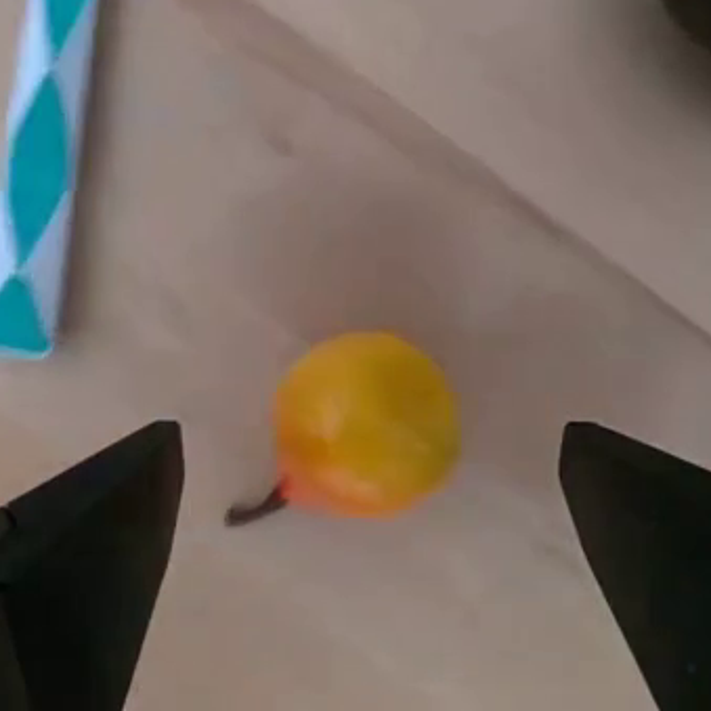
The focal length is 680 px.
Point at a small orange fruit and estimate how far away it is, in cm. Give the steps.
Pixel: (365, 422)
Opposite edges: (336, 337), (346, 517)
Apparent size = sqrt((346 - 336)^2 + (517 - 337)^2) = 180 px
Physical size ≈ 2.9 cm
Distance = focal length * physical size / apparent size = 680 * 2.9 / 180 = 11.0 cm
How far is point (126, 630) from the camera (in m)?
0.09
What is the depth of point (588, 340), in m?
0.12
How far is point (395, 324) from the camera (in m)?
0.13
